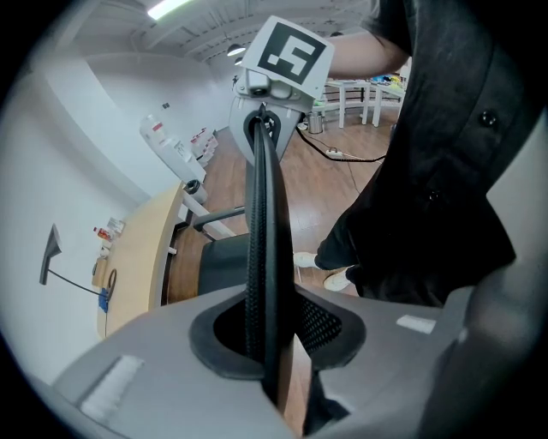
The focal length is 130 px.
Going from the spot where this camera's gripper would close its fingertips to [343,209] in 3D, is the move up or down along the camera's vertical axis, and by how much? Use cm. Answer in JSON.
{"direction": "up", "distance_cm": 13.4}

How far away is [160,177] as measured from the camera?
47.96 inches

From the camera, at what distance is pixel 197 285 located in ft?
3.679

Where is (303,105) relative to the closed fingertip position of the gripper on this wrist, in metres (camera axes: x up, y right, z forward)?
(0.199, 0.031, 0.021)

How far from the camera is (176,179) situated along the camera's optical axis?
1512mm

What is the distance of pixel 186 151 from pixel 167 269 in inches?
69.12

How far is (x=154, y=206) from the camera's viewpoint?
61.8 centimetres

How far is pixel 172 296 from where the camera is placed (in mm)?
1107

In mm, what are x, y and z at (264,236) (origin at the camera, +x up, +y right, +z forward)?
(-11, -6, 82)

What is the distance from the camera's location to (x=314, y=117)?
5.496 feet

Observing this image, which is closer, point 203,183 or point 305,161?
point 305,161

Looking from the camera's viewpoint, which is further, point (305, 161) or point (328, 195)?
point (305, 161)

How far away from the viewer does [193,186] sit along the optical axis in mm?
1513

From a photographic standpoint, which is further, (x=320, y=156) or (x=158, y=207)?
(x=320, y=156)

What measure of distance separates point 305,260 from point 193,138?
121.14 inches

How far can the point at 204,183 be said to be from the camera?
6.648ft

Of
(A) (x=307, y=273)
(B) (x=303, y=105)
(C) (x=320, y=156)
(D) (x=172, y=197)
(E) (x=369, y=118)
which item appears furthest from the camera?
(E) (x=369, y=118)

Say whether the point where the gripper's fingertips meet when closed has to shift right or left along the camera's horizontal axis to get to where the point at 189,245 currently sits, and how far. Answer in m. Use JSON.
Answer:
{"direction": "left", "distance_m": 1.034}

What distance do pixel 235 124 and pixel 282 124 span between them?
0.207 ft

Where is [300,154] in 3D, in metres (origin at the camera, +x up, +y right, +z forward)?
(0.881, 0.381, 1.644)

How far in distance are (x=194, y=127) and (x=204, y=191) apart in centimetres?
222.2

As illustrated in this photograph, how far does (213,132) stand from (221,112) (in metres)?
0.827

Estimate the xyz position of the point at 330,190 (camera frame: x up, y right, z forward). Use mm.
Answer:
(283, 588, 1230)

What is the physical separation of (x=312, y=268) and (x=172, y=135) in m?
2.489

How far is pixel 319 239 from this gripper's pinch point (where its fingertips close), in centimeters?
100.3

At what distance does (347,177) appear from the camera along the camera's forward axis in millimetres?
1250

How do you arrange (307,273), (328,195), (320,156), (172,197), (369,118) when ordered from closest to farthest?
1. (172,197)
2. (307,273)
3. (328,195)
4. (320,156)
5. (369,118)
